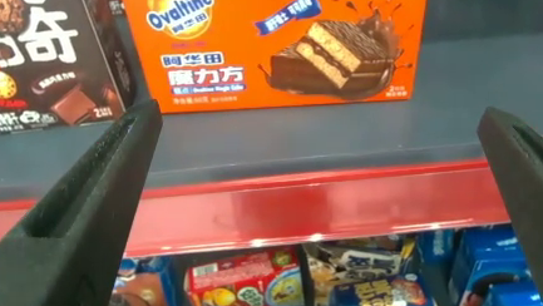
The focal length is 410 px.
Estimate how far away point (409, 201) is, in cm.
23.9
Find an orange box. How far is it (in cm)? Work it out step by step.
Location: (277, 18)
Opposite edges: (131, 28), (423, 12)
Span in pixels = sqrt((423 - 131)^2 + (28 - 12)^2) = 292 px
True span: about 17.2 cm
Distance = focal length * true span / span in pixels = 410 * 17.2 / 292 = 24.2 cm
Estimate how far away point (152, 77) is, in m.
0.263
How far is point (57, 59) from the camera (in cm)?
24.9
